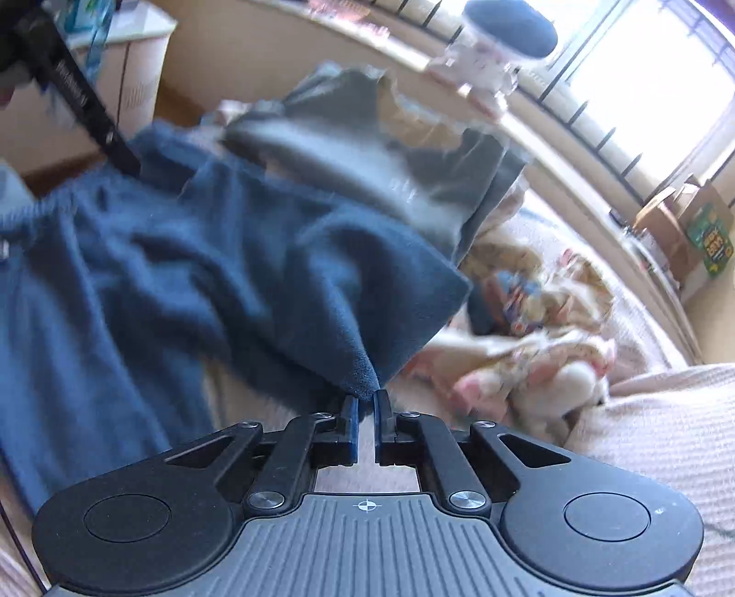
Which of the two, the spot at [170, 258] or the spot at [252, 152], is further from the camera? Answer: It's the spot at [252, 152].
Camera distance of the spot at [346, 280]? Answer: 0.183 metres from the camera.
does the spot at [477, 445] sit closer to the lens than the spot at [285, 242] does
(yes/no) Answer: Yes
the camera and the spot at [457, 405] more than 0.45 metres apart? (yes/no) Answer: No
Could you estimate how far the spot at [175, 182] is from the camera? Answer: About 0.230 metres from the camera.
